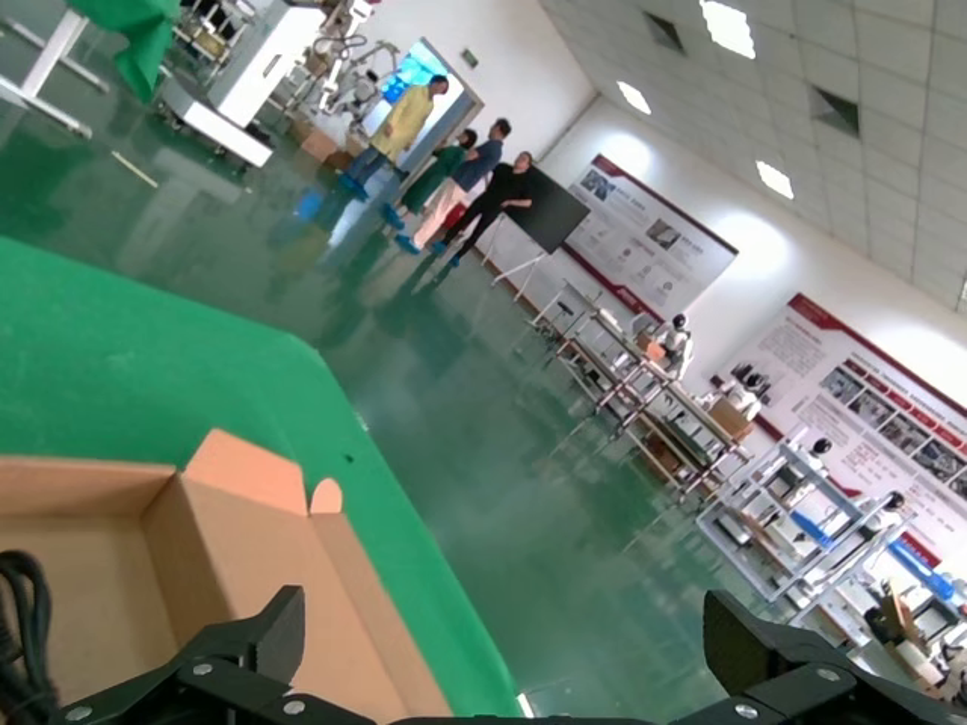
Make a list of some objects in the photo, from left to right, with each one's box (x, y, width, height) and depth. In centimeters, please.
1. open cardboard box: [0, 430, 450, 292], 42.3 cm
2. green cloth: [0, 236, 518, 480], 54.8 cm
3. black coiled cable: [0, 551, 59, 174], 28.5 cm
4. white machine cabinet: [207, 0, 118, 128], 366.1 cm
5. green cloth: [400, 145, 67, 68], 558.6 cm
6. metal frame cart: [547, 298, 202, 203], 550.5 cm
7. white wall poster: [564, 156, 173, 164], 618.0 cm
8. open cardboard box: [636, 332, 30, 30], 551.8 cm
9. metal frame cart: [697, 441, 191, 168], 475.6 cm
10. open cardboard box: [709, 397, 45, 46], 492.7 cm
11. white wall poster: [722, 295, 245, 280], 467.4 cm
12. blue plastic object: [888, 539, 67, 62], 403.1 cm

